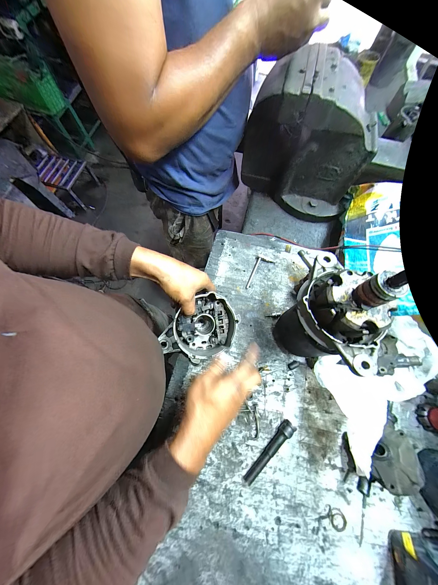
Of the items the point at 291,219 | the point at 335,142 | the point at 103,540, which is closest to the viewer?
the point at 103,540

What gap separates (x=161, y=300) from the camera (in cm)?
129.2

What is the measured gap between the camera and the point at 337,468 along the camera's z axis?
352 millimetres

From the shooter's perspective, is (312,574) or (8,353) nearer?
(8,353)

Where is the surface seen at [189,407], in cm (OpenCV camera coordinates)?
(-4.1, 15.7, 25.8)

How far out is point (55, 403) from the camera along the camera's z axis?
0.17 m

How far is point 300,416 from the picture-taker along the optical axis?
1.252 ft

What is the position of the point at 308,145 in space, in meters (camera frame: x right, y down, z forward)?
(0.210, -0.345, 0.442)

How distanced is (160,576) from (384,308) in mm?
534

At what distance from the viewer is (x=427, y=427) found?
0.37 meters

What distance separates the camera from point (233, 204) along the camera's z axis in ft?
5.57

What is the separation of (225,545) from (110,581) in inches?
8.86

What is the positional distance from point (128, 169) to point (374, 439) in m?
2.19

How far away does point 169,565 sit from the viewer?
12.01 inches

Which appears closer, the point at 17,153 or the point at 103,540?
the point at 103,540

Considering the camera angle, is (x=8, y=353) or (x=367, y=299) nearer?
(x=8, y=353)

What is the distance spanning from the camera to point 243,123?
1.476 feet

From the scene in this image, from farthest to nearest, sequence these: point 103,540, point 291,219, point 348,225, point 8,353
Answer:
point 291,219 > point 348,225 > point 103,540 > point 8,353

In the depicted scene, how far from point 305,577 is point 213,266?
579 millimetres

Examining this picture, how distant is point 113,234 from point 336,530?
618 millimetres

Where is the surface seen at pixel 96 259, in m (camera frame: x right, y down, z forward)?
(-0.185, -0.050, 0.285)

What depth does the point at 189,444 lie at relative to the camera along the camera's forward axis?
0.771 feet

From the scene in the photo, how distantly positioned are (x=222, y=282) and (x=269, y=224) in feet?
0.82
